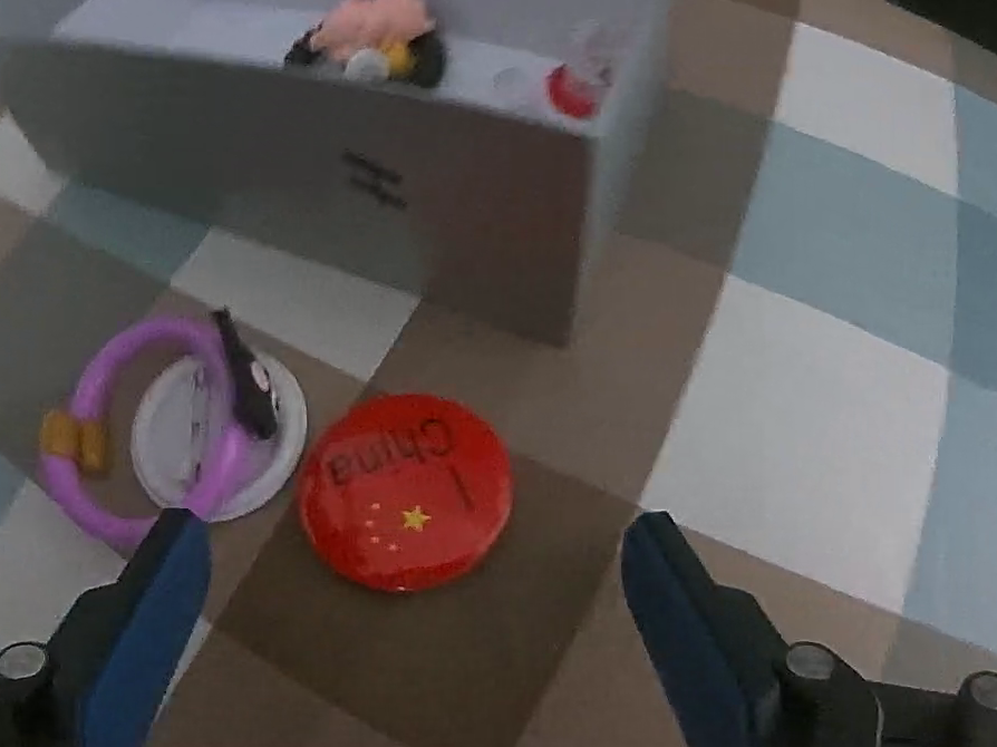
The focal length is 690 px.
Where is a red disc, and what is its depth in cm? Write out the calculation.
Pixel: (405, 496)
Opposite edges: (322, 437), (489, 549)
Span in pixels = √((489 − 322)² + (549 − 437)²) = 201 px
Actual span ≈ 4.0 cm
Distance = focal length × actual span / span in pixels = 690 × 4.0 / 201 = 13.7 cm
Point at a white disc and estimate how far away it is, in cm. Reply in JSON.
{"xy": [176, 416], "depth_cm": 15.0}
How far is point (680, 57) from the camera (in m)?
0.193
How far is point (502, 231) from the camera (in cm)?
12.4
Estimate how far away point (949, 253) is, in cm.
14.6
